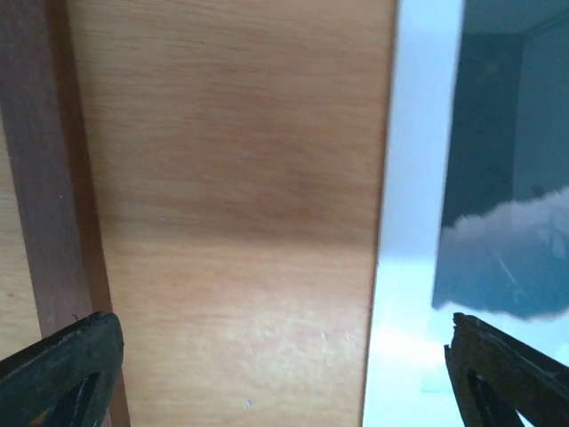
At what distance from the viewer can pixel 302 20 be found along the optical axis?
13.7 centimetres

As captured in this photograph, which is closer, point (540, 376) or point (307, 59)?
point (540, 376)

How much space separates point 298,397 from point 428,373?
6.0 cm

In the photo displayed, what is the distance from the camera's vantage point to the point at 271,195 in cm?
14.5

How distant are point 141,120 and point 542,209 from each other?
0.17m

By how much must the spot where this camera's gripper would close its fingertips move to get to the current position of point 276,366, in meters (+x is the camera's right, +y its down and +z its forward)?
(-0.003, 0.035, 0.058)

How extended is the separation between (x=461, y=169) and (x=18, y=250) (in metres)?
0.19

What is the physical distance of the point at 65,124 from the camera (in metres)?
0.13

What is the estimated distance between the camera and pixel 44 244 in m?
0.13

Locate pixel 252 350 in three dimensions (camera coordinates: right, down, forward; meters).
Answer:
(-0.013, 0.061, 0.152)

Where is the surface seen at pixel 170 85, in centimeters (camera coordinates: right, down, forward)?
(-4.5, -5.0, 13.9)

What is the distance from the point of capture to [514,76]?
141mm

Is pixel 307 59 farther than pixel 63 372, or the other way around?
pixel 307 59

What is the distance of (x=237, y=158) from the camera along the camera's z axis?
0.14m

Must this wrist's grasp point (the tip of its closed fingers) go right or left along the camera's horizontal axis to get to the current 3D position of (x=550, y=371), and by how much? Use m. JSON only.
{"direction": "right", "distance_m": 0.049}

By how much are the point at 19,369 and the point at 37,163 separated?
0.09 m

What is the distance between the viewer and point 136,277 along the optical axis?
0.15m

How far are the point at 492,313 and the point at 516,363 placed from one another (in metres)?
0.10

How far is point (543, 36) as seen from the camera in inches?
5.50

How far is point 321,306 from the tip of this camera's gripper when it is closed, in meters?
0.06

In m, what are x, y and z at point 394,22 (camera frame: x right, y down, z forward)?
(0.045, -0.075, 0.138)

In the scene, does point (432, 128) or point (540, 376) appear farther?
point (432, 128)

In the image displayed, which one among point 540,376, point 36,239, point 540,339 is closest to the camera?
point 540,376

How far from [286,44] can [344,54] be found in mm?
24

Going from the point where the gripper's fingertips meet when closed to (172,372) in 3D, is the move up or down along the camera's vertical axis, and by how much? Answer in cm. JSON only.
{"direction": "down", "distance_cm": 3.7}

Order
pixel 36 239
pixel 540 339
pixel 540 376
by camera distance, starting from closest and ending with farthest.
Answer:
pixel 540 376 → pixel 36 239 → pixel 540 339

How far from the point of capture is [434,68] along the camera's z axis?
0.14m
